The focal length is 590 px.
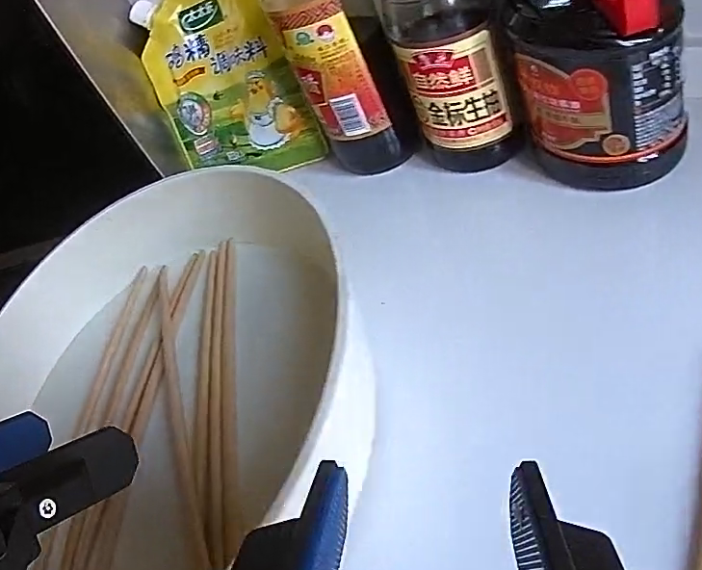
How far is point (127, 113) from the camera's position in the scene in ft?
1.382

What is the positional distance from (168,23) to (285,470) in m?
0.343

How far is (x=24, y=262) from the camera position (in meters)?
0.582

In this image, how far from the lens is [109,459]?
15.5 cm

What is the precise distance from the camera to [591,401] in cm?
24.8

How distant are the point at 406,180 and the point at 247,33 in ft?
0.532

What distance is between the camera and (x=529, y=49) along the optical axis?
0.921 ft

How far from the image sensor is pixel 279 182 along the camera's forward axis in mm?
304

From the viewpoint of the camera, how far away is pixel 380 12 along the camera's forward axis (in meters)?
0.343

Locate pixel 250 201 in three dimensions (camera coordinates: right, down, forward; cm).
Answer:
(-5.9, -4.9, 34.2)

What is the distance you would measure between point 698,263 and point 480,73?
16.0 centimetres

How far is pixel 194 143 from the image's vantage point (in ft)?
1.550

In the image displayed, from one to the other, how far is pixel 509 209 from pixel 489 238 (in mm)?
25

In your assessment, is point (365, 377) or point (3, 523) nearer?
point (3, 523)

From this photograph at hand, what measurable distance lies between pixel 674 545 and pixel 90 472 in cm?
21.3

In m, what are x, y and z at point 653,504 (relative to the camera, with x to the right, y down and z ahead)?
(0.123, 0.089, 0.207)

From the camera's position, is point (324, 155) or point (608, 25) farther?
point (324, 155)

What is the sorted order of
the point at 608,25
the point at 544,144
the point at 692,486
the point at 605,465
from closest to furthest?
the point at 692,486 < the point at 605,465 < the point at 608,25 < the point at 544,144

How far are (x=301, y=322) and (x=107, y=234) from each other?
0.164 m

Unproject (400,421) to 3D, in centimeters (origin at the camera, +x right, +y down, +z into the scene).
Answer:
(2.3, 6.6, 28.2)

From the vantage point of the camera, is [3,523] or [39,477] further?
[39,477]

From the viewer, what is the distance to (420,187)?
387 mm

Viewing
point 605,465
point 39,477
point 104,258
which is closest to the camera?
point 39,477
